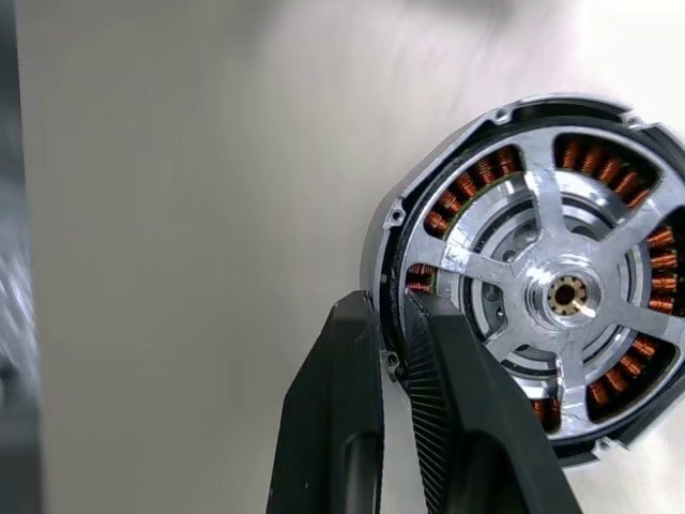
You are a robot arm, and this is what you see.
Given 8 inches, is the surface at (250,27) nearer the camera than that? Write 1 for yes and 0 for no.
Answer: 1
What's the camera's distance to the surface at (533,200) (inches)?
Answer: About 4.2 inches
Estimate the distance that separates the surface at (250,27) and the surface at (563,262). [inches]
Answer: About 4.3 inches
